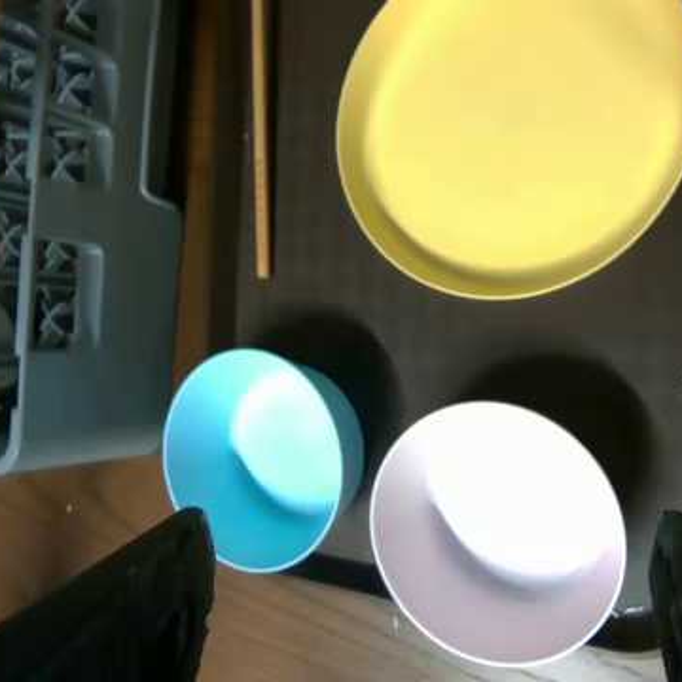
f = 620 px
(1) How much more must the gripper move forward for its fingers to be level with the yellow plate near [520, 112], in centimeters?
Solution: 26.8
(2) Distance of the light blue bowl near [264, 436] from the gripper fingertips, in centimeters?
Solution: 30.3
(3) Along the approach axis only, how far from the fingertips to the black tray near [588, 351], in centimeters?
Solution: 20.5
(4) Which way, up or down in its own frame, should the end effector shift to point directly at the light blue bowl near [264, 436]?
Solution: down
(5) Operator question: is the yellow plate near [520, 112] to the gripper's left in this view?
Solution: no
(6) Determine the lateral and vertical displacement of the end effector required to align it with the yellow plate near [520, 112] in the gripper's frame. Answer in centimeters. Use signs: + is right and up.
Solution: 4.8, 4.6
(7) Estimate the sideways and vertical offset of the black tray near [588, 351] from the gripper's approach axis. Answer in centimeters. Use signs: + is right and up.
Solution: 8.0, -6.2
